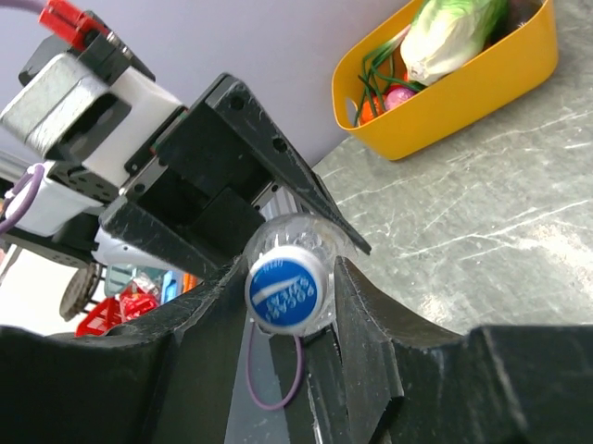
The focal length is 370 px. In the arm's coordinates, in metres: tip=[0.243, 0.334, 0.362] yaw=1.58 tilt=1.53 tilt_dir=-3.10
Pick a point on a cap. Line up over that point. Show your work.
Cap: at (287, 279)
Spot straight below the gripper: (527, 397)
Gap right in the image ≈ 0.006 m (as if seen from straight overhead; perspective puts the point's pixel left of the landing spot)
Gap up in the image ≈ -0.012 m (as if seen from straight overhead; perspective puts the point's pixel above the landing spot)
Image right, in the arm's axes = (cos(yaw), sin(yaw)) = (cos(1.58), sin(1.58)) = (-0.009, 1.000)
Image up, in the arm's axes = (-sin(yaw), cos(yaw)) = (-1.000, -0.009)
Move = gap right · image right + gap up · image up = 0.006 · (-0.009, 1.000) + (-0.012) · (-1.000, -0.009) = (0.012, 0.006) m
Goal = tip + move = (0.243, 0.334) + (0.012, 0.006) = (0.255, 0.340) m
Length of the move = √(0.012² + 0.006²) = 0.013 m
Lined up to begin with (within 0.02 m)? 0.013 < 0.02, so yes
